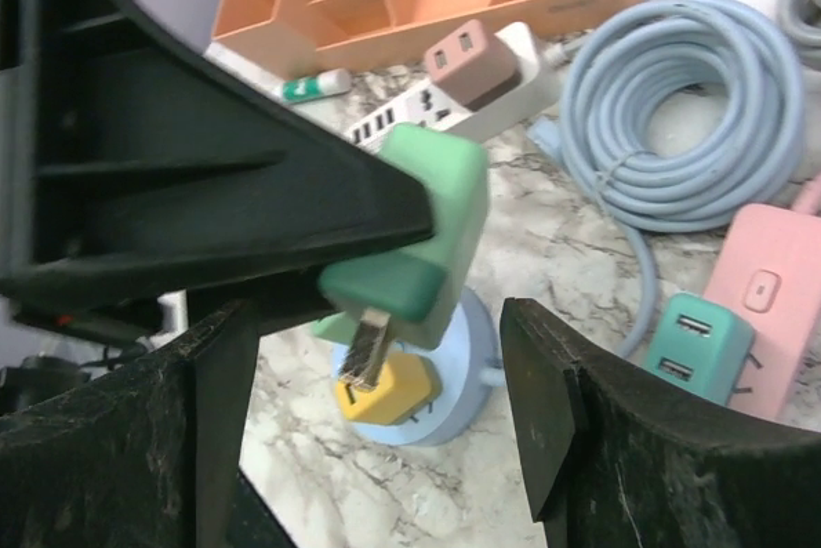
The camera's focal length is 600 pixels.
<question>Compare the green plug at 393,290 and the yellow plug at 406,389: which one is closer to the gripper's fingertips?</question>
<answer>the green plug</answer>
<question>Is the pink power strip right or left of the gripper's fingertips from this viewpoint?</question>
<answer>right</answer>
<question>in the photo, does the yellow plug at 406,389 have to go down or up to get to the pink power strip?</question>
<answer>up</answer>
